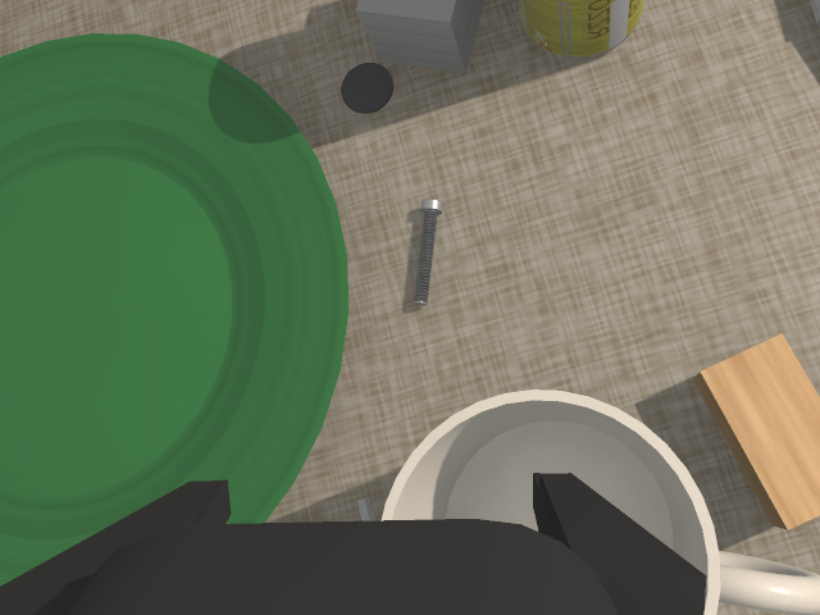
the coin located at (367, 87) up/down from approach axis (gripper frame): 4 inches up
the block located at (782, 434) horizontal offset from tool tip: 5 inches to the right
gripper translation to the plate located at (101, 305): 5 inches to the left; 0 inches up; 7 inches forward
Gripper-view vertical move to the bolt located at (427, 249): up
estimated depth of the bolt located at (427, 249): 13 inches
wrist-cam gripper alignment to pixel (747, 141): 5 inches to the right; 3 inches up
